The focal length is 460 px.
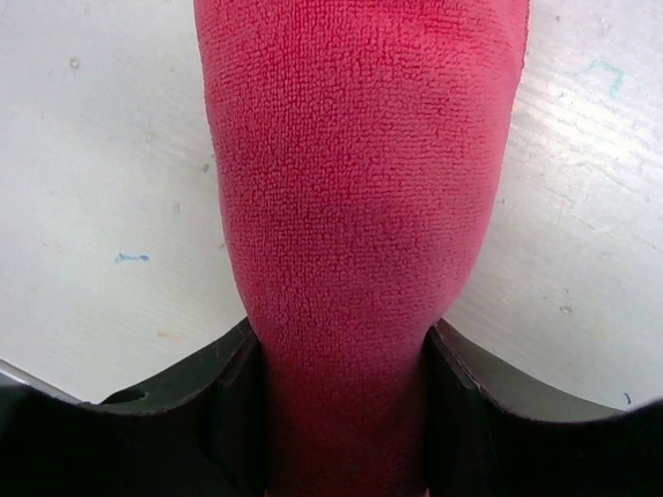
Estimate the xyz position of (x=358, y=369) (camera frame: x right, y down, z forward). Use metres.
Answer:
(0.007, 0.030, 0.111)

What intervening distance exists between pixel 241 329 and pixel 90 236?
0.118m

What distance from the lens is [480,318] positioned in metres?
0.178

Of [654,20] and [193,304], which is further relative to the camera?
[193,304]

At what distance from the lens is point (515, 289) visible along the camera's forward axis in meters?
0.173

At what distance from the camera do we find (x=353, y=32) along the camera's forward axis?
0.320 feet

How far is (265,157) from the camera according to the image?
10.5cm

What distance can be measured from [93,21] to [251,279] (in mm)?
133

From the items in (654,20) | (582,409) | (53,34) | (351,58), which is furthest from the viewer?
(53,34)

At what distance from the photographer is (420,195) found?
104mm

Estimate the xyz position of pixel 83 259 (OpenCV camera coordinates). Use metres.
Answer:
(-0.109, 0.005, 0.203)

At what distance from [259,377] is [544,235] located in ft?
0.386

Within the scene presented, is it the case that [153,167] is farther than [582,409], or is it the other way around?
[153,167]

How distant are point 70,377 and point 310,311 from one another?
17.1 centimetres

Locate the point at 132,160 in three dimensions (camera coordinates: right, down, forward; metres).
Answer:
(-0.081, -0.036, 0.188)

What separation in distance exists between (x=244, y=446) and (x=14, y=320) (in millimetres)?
179

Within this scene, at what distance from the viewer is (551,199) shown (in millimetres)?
163

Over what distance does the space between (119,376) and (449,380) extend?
0.177 meters

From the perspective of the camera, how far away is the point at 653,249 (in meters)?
0.160

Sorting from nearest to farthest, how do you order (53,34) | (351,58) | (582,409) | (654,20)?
(582,409) → (351,58) → (654,20) → (53,34)

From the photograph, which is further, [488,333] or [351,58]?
[488,333]

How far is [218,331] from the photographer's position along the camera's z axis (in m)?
0.200

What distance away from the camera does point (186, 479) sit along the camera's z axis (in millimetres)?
64
